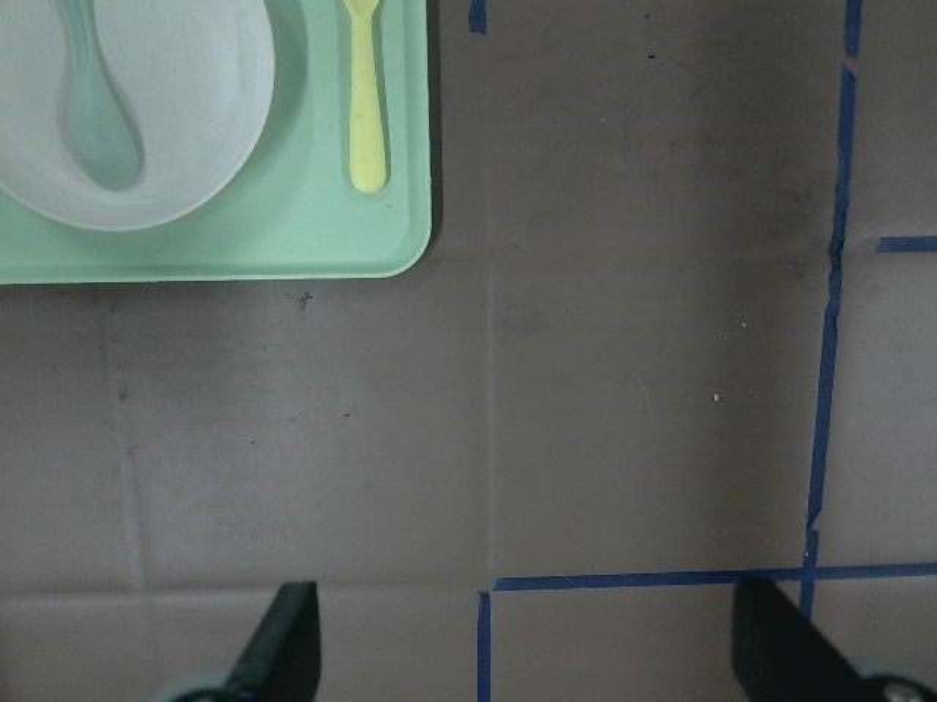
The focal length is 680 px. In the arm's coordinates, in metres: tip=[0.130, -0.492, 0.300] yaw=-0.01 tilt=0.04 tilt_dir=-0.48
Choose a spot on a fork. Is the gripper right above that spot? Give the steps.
Fork: at (368, 103)
Where the gripper would land: (476, 383)
Offset right in the image ≈ -0.064 m
Offset up in the image ≈ 0.180 m
Image right, in the arm's axes = (cos(yaw), sin(yaw)) = (cos(-0.01), sin(-0.01)) = (1.000, -0.010)
Image up, in the arm's axes = (-sin(yaw), cos(yaw)) = (0.010, 1.000)
Move = offset right × image right + offset up × image up = -0.064 × (1.000, -0.010) + 0.180 × (0.010, 1.000) = (-0.062, 0.181) m
Goal = tip + move = (0.130, -0.492) + (-0.062, 0.181) = (0.068, -0.311) m
Distance to move = √((-0.062)² + 0.181²) = 0.191 m
Lined up (within 0.02 m)? 0.191 ≥ 0.02, so no
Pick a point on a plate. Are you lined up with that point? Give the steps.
Plate: at (192, 132)
Where the gripper would land: (476, 383)
Offset right in the image ≈ -0.174 m
Offset up in the image ≈ 0.165 m
Image right, in the arm's axes = (cos(yaw), sin(yaw)) = (cos(-0.01), sin(-0.01)) = (1.000, -0.010)
Image up, in the arm's axes = (-sin(yaw), cos(yaw)) = (0.010, 1.000)
Move = offset right × image right + offset up × image up = -0.174 × (1.000, -0.010) + 0.165 × (0.010, 1.000) = (-0.172, 0.167) m
Goal = tip + move = (0.130, -0.492) + (-0.172, 0.167) = (-0.042, -0.325) m
Distance to move = √((-0.172)² + 0.167²) = 0.240 m
Lined up (within 0.02 m)? 0.240 ≥ 0.02, so no
